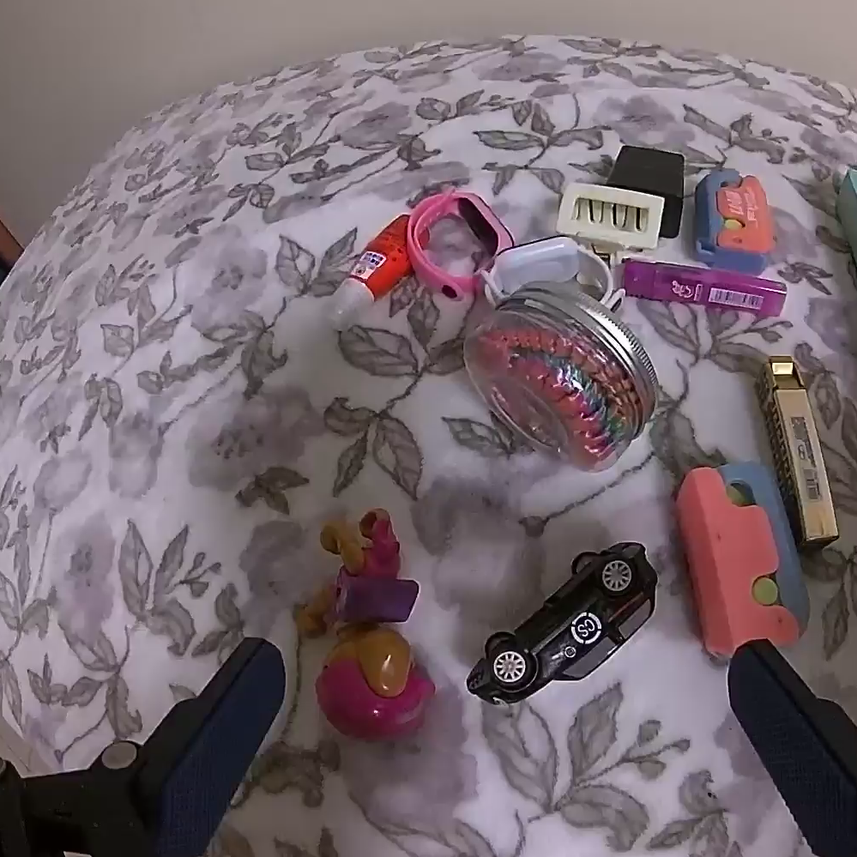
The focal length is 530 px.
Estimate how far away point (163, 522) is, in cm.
23.0
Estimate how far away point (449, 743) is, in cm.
18.0
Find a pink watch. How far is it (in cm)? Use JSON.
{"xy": [459, 243], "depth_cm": 26.9}
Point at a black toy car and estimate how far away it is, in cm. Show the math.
Pixel: (566, 629)
Edges: (491, 702), (648, 557)
Span in pixels = sqrt((648 - 491)**2 + (702 - 557)**2) = 214 px
Real span ~ 6.9 cm
Depth = focal length * real span / span in pixels = 530 * 6.9 / 214 = 17.1 cm
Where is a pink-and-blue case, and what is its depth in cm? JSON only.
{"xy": [742, 560], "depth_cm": 17.2}
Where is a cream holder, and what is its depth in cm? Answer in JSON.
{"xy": [613, 213], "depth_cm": 23.4}
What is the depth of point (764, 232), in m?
0.226
